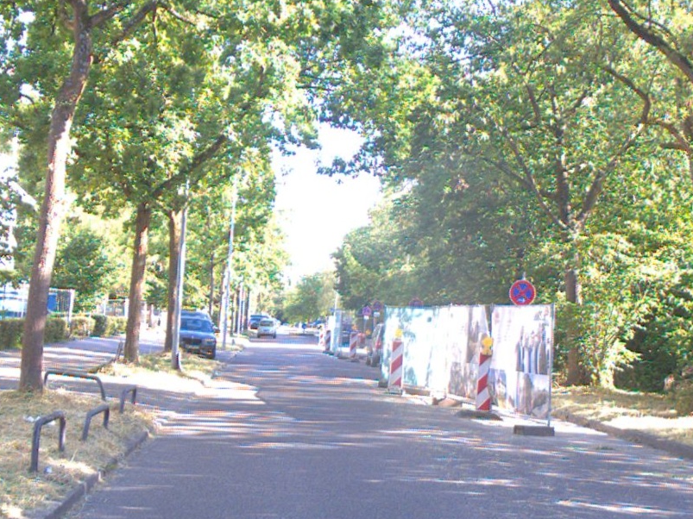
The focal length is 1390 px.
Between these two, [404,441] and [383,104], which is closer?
[404,441]

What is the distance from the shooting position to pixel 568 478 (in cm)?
1481

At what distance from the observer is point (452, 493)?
12.8 meters

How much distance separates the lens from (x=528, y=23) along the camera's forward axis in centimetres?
3414

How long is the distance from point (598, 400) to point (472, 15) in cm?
998

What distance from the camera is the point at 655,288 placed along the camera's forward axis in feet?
115

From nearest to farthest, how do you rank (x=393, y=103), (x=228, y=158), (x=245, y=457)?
(x=245, y=457) < (x=393, y=103) < (x=228, y=158)

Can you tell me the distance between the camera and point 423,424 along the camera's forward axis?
21998 millimetres

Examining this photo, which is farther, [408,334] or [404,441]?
[408,334]

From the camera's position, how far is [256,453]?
16.0 metres

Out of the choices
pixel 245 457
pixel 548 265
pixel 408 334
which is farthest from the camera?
pixel 548 265

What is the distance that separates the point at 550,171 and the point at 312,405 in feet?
61.9

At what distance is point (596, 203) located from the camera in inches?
1566

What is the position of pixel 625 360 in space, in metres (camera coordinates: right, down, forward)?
(7.15, 2.49, 36.51)

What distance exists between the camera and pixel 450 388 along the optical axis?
28889mm

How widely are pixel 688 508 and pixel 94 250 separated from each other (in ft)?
182

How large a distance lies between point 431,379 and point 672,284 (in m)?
12.0

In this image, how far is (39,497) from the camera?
33.7 ft

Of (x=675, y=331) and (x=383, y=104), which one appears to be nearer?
(x=383, y=104)

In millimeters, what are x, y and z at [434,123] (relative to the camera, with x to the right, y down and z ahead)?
(2186, -3222, 35243)

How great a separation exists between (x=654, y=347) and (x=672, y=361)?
664mm

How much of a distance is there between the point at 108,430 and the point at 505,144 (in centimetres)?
2731

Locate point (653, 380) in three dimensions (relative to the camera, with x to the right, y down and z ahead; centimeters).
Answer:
(835, 316, 3875)
